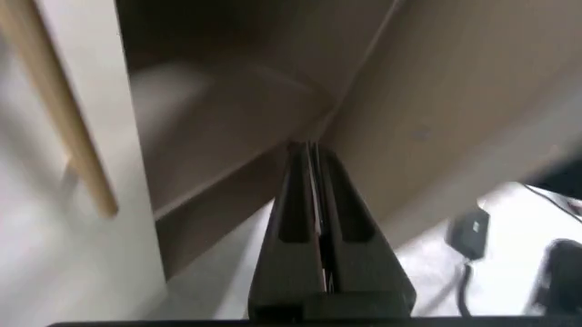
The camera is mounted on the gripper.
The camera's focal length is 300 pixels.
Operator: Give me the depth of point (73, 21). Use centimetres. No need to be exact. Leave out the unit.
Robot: 15
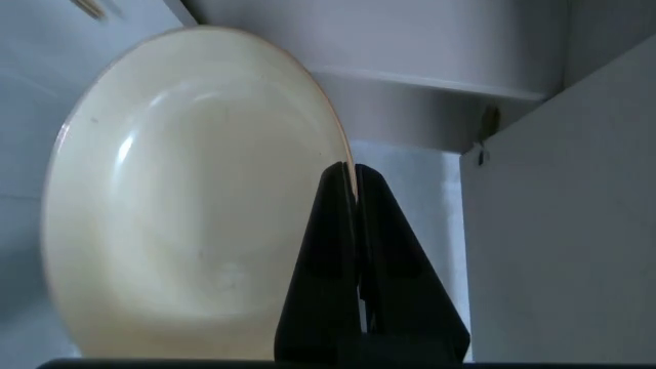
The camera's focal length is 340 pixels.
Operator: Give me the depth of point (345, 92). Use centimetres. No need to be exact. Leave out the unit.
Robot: 69
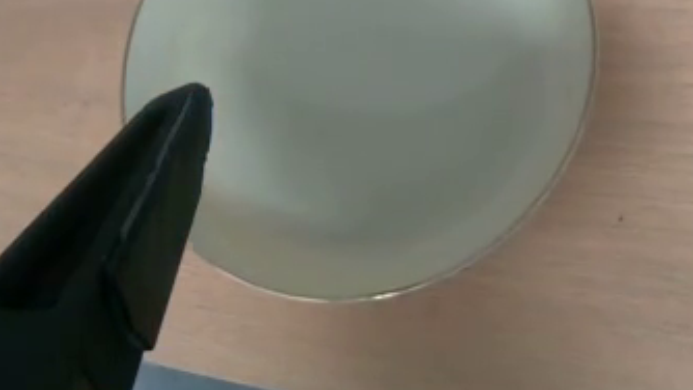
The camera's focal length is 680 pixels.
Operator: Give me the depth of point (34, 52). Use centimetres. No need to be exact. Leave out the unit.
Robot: 29
